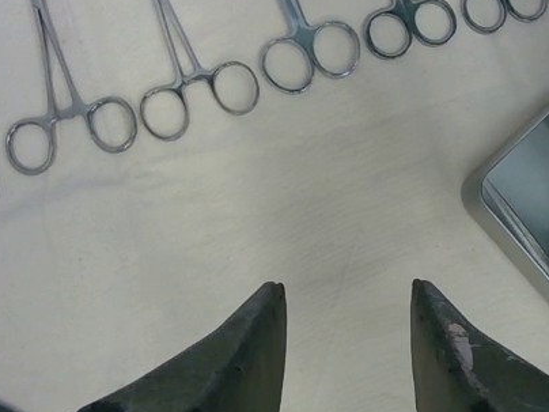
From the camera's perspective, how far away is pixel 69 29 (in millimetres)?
318

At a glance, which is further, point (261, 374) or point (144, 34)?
point (144, 34)

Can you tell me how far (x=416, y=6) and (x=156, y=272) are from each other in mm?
199

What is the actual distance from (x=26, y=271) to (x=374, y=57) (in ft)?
0.684

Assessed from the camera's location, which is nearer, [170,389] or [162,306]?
[170,389]

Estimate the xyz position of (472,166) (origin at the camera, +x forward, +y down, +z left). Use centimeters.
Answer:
(31.1, -2.2, -10.8)

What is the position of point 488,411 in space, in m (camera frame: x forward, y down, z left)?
(0.068, 0.025, -0.026)

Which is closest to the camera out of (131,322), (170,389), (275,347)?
(170,389)

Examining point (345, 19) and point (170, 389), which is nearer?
point (170, 389)

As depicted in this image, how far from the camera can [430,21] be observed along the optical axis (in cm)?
31.9

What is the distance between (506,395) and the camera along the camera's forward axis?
0.074 meters

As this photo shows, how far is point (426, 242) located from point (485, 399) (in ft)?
0.787

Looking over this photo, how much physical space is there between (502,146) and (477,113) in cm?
2.3

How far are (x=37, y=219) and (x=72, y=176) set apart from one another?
2.7 cm

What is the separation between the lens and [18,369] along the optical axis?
30.0 cm

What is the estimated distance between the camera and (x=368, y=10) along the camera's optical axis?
12.59 inches

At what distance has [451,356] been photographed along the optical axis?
0.091 metres

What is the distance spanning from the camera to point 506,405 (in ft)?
0.228

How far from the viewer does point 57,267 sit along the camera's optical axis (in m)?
0.305

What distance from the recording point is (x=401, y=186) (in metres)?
0.309

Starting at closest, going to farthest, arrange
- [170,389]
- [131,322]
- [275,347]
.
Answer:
1. [170,389]
2. [275,347]
3. [131,322]

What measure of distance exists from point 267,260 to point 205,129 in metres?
0.075

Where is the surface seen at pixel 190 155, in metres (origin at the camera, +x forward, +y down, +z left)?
(0.311, -0.026, 0.042)
